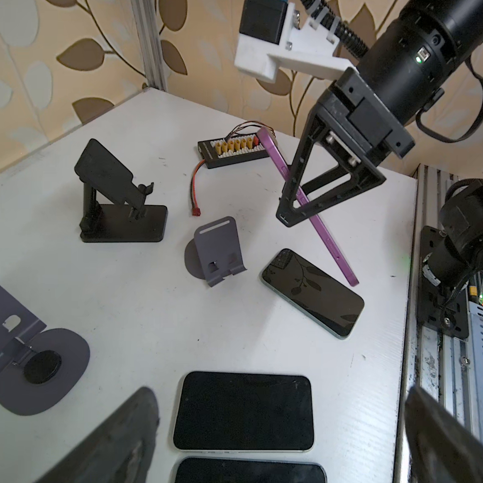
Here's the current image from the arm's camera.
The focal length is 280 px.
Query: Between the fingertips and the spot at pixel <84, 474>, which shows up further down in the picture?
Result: In the picture, the spot at pixel <84, 474> appears further down.
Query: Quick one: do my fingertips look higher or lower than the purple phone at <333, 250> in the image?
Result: The fingertips are lower in the image.
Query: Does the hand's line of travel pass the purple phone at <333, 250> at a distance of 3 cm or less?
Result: nope
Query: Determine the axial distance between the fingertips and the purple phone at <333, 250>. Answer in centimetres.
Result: The axial distance from the jaws to the purple phone at <333, 250> is 14.2 cm.
